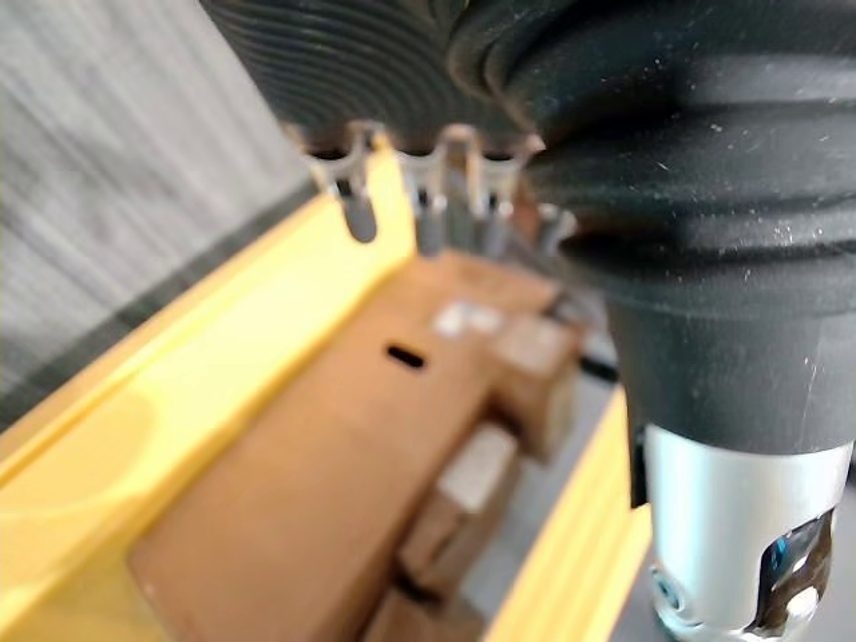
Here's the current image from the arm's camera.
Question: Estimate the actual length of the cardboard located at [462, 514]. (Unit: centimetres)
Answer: 20.0 centimeters.

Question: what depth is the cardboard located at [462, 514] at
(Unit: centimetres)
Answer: 46.2 centimeters.

